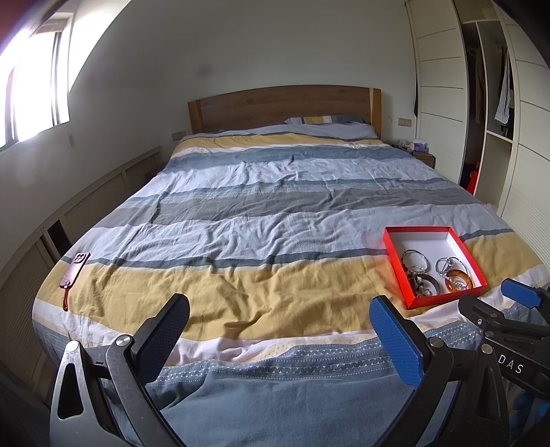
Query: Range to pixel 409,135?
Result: 1804 millimetres
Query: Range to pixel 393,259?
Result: 389 millimetres
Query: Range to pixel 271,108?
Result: 1685 millimetres
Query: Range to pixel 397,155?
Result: 1119 millimetres
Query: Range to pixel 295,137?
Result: 1467 millimetres
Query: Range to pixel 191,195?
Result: 777 millimetres
